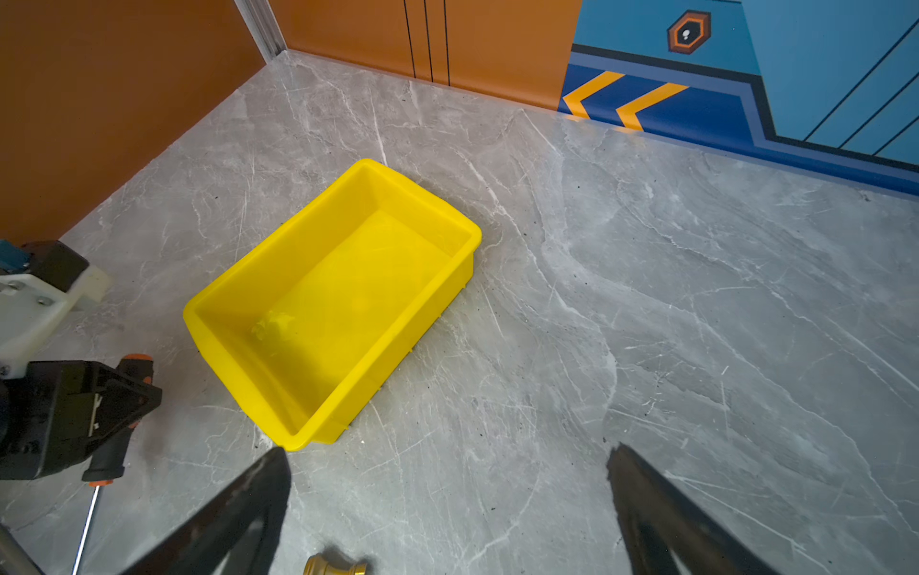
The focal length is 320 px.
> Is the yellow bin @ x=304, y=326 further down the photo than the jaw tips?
no
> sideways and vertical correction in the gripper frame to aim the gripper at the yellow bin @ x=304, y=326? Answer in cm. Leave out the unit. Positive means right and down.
(-15.8, 12.0)
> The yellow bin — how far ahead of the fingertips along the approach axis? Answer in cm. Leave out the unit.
23.8
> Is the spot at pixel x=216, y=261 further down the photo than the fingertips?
no
